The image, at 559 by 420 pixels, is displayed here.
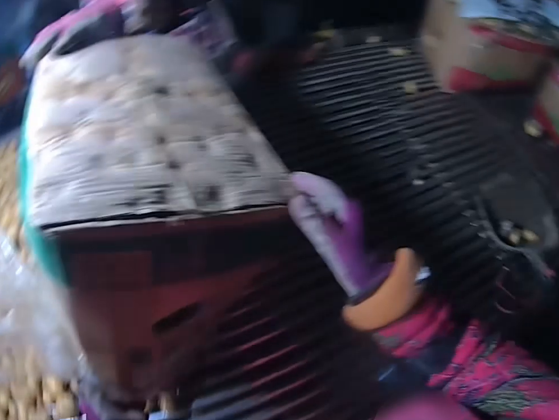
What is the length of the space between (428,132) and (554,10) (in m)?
0.58

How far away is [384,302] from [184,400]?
411 mm

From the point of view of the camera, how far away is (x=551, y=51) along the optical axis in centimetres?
65.6

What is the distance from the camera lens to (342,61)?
97.7 cm

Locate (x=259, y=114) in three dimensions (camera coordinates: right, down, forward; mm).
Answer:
(-58, -251, 910)

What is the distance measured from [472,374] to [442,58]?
2.856 ft

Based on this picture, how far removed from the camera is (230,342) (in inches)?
22.41

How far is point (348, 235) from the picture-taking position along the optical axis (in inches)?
12.95

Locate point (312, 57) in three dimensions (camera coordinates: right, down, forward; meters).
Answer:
(0.084, -0.455, 0.982)

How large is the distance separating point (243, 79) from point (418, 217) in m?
0.61

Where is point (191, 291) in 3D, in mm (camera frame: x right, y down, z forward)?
(-87, 78, 328)

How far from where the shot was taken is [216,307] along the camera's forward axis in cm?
38.2

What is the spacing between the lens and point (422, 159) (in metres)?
0.80

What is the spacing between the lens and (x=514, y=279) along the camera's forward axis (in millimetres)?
597

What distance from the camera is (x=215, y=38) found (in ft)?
2.84

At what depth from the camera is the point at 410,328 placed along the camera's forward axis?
0.32m
